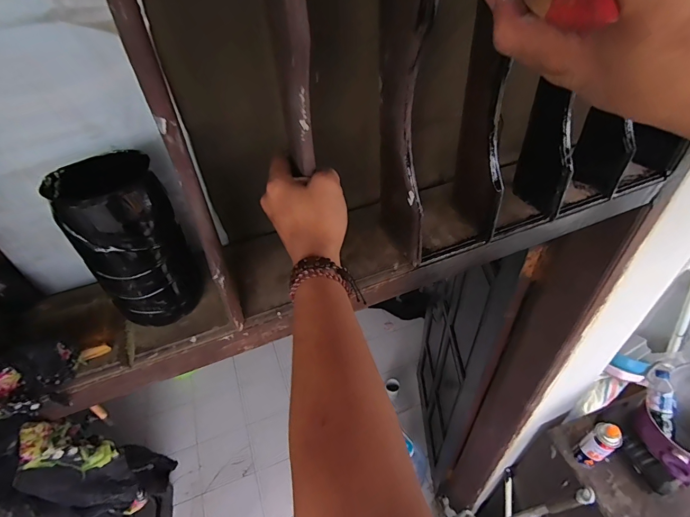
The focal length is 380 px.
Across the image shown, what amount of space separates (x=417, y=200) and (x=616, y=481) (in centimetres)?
124.2

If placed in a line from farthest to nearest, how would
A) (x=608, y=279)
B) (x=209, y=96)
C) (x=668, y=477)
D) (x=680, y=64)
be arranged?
(x=668, y=477) → (x=608, y=279) → (x=209, y=96) → (x=680, y=64)

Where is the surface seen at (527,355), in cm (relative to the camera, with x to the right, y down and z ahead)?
(54.9, 29.1, 111.4)

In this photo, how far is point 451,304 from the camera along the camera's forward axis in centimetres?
151.2

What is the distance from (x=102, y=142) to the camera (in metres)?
0.37

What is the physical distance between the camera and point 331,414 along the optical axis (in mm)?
223

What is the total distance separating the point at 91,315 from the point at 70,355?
1.71 inches

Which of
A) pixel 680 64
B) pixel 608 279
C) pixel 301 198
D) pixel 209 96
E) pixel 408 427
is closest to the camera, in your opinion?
pixel 680 64

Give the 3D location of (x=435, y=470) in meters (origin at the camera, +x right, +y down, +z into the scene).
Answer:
(0.489, 1.137, 1.990)

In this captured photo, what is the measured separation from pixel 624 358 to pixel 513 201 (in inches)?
82.26

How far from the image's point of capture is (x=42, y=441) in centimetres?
34.7

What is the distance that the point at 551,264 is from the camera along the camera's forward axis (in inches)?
32.27

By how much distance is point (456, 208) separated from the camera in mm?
504

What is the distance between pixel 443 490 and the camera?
1973 millimetres

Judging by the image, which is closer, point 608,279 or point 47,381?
point 47,381

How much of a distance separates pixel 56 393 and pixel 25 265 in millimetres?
151

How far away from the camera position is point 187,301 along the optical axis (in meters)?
0.40

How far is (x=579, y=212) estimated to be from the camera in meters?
0.50

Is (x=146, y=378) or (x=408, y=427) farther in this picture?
(x=408, y=427)

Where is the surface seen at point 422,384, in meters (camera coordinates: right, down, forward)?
(0.465, 0.755, 2.225)

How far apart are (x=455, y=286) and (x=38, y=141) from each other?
131.9 cm

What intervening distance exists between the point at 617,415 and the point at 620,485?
0.20 m

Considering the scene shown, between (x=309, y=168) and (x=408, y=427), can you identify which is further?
(x=408, y=427)
